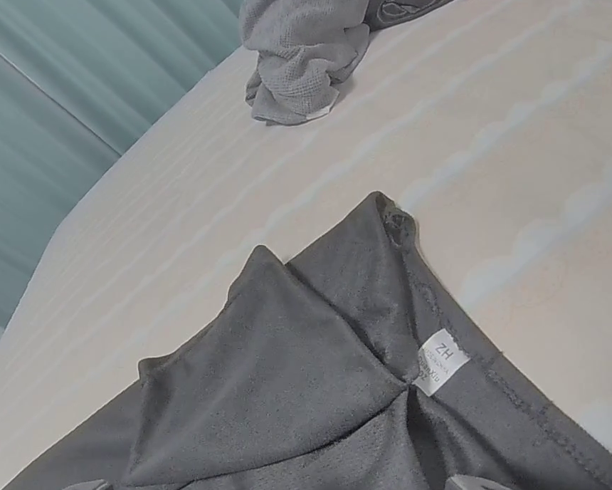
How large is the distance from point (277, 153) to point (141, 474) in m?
0.298

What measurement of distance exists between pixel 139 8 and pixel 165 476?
1.610 meters

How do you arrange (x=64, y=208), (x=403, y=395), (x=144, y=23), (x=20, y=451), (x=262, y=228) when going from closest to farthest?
(x=403, y=395), (x=262, y=228), (x=20, y=451), (x=144, y=23), (x=64, y=208)

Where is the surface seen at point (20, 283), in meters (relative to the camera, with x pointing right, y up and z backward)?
(-1.745, -0.179, -1.873)

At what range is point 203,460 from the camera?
15.9cm

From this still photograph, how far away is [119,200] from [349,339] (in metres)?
0.743

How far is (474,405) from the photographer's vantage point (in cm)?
12.2

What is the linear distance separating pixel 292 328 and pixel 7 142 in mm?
1918

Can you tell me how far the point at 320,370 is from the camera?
15.7cm

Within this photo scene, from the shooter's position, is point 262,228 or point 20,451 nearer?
point 262,228

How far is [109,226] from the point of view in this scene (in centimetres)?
65.2

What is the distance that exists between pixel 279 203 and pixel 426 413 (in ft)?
0.684

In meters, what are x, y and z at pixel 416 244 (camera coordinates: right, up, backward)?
(0.057, 0.001, -0.190)

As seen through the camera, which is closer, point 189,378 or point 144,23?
point 189,378

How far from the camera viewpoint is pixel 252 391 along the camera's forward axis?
0.566 ft

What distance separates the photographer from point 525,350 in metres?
0.124

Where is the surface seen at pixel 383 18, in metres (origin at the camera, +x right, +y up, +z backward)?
(0.097, 0.277, -0.423)

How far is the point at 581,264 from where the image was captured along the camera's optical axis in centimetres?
13.1

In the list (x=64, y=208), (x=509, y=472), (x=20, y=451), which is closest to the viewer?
(x=509, y=472)

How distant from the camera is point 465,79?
0.850ft

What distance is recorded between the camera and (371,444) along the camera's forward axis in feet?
0.411

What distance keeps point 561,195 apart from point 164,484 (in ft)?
0.818

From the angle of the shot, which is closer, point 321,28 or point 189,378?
point 189,378
